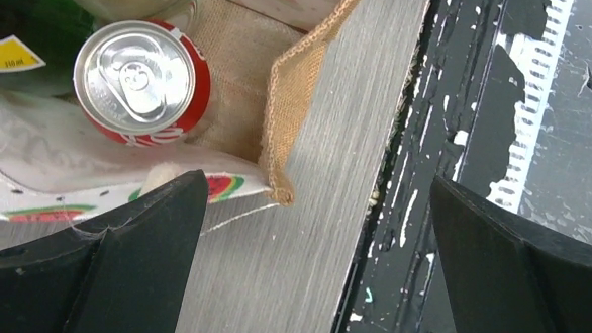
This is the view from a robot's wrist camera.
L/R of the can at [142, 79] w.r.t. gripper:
left
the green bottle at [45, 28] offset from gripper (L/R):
left by 0.134 m
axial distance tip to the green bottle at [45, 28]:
0.080 m
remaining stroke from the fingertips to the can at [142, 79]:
0.056 m
